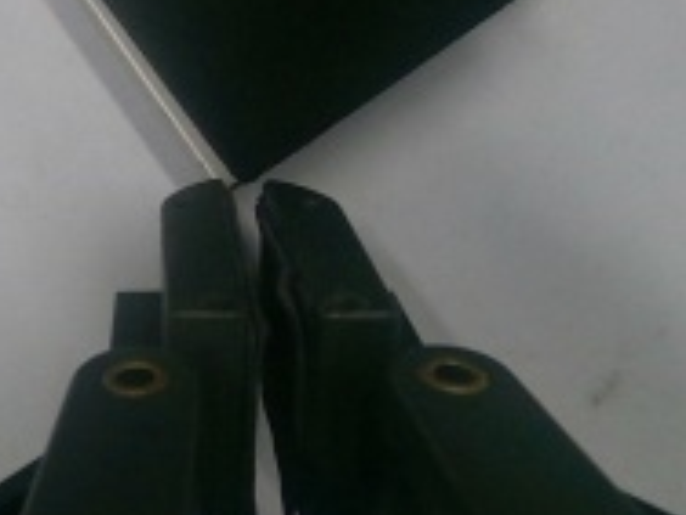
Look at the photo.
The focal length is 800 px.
I'd like the distance from the camera to point (67, 261).
A: 0.05 m B: 0.11 m C: 0.04 m D: 0.08 m
Answer:
B
From this vantage point, how far off is point (304, 195)?
A: 0.04 m B: 0.02 m C: 0.06 m D: 0.10 m
Answer:
D
Looking at this photo, is point (315, 392) farther from the camera than point (122, 129)?
A: Yes B: No
Answer:
B
Estimate the distance between the camera and point (297, 180).
A: 0.06 m B: 0.11 m C: 0.04 m
Answer:
B
distance from point (607, 337) to point (315, 392)?
A: 0.06 m B: 0.03 m C: 0.11 m
Answer:
A
How far into the scene is point (527, 184), counting from the camera?
A: 0.02 m B: 0.03 m C: 0.12 m D: 0.06 m
Answer:
C
I'd like the distance from the camera to point (607, 337).
A: 0.06 m B: 0.12 m
Answer:
B
